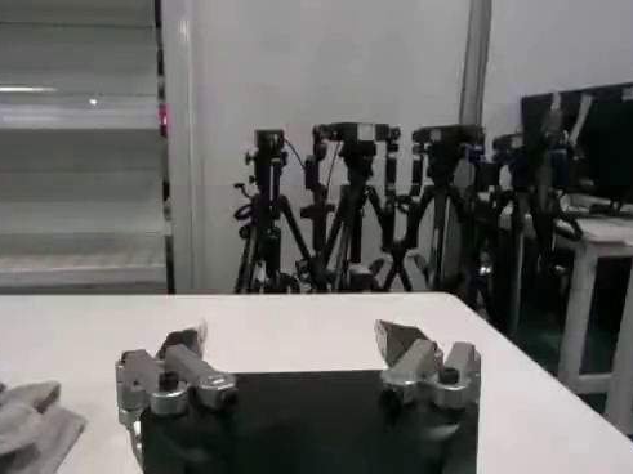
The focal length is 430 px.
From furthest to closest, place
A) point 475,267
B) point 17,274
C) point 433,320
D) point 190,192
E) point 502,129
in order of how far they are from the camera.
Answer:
point 502,129 > point 190,192 > point 475,267 > point 17,274 > point 433,320

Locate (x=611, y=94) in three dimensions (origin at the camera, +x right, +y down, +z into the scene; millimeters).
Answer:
(885, -427, 1350)

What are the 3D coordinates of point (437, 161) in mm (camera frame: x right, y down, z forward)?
(355, -222, 1296)

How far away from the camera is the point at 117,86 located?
1.314m

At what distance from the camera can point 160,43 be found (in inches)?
33.31

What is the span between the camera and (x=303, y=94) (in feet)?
5.260

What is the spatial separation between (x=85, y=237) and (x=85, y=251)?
0.166m

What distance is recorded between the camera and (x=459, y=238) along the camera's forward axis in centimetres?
134.7

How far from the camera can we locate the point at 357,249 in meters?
1.295

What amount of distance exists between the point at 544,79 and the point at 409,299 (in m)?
1.544

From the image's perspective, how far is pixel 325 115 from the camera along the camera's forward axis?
5.366 feet

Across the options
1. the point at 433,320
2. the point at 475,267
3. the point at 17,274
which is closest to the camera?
the point at 433,320

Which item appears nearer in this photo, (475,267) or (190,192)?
(475,267)

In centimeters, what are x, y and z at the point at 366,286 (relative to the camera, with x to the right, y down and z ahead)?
(14.9, 15.0, 130.4)

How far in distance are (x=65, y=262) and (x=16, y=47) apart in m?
0.715

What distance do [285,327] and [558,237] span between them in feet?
3.393

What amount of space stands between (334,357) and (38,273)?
32.63 inches

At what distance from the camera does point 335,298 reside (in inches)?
26.53

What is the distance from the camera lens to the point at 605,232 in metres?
1.245

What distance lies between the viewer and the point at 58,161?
1277mm

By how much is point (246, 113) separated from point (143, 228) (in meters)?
0.561

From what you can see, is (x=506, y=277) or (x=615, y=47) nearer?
(x=506, y=277)

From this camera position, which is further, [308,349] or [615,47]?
[615,47]
